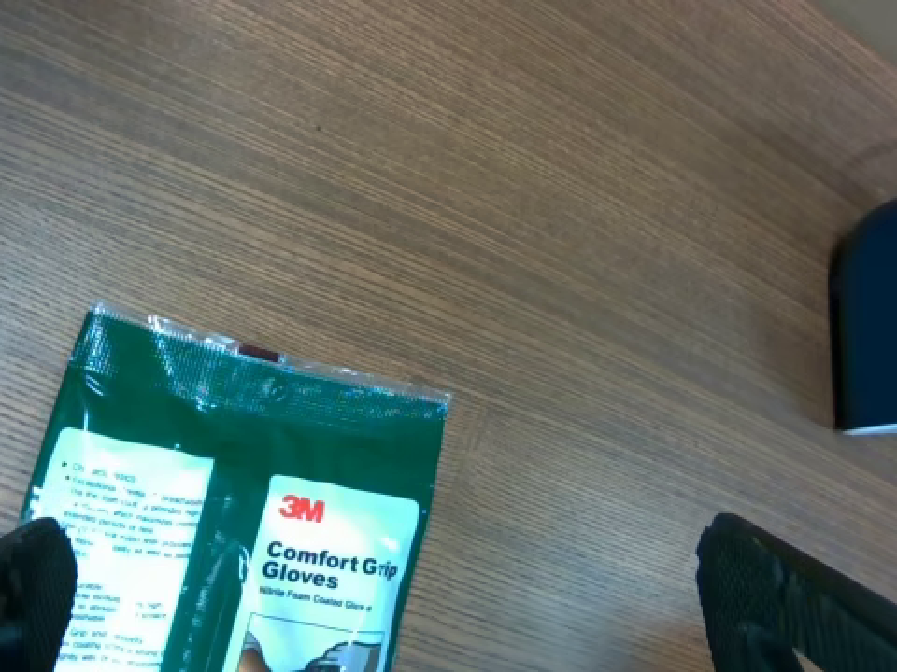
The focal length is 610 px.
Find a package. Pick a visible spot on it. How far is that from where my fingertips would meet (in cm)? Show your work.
Where the fingertips would meet: pixel (384, 551), depth ≈ 9.5 cm
Package: pixel (232, 478), depth ≈ 21.1 cm
Forward = object depth - fingertip depth = 21.1 - 9.5 = 11.6 cm
Right of the fingertips ≈ -5.4 cm
Down from the fingertips ≈ 1.6 cm
Straight-line distance = sqrt(forward^2 + right^2 + down^2) = sqrt(11.6^2 + (-5.4)^2 + 1.6^2) = 12.9 cm
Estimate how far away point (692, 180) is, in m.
0.304
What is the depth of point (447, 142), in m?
0.263
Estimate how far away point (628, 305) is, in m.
0.284
